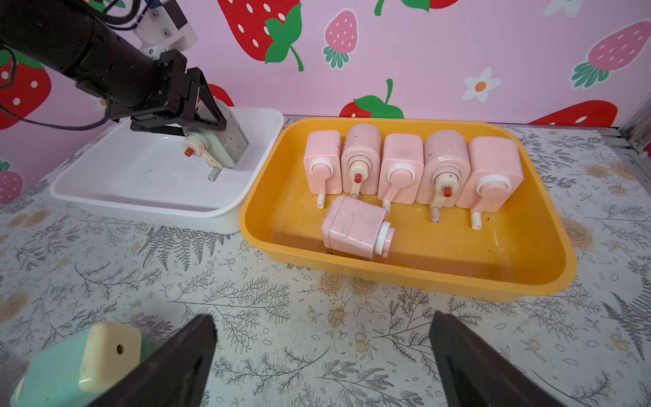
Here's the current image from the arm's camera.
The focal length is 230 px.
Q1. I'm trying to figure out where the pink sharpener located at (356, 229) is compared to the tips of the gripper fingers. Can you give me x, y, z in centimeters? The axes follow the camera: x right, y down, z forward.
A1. (3.6, -2.1, 14.7)

